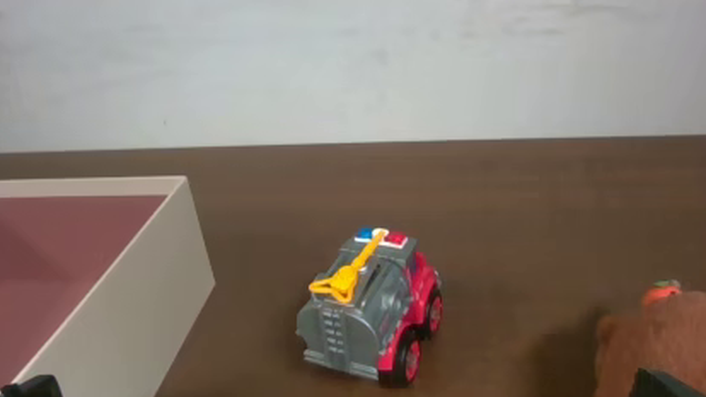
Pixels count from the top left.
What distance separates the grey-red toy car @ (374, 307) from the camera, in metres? about 0.292 m
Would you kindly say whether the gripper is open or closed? It appears to be open.
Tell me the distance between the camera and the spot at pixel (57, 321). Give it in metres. about 0.391 m
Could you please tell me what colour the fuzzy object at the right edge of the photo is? The fuzzy object is brown.
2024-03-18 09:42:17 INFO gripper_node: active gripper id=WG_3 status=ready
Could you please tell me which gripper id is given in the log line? WG_3
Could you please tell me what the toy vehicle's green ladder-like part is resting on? That part is yellow, not green; it rests on the vehicle's top.
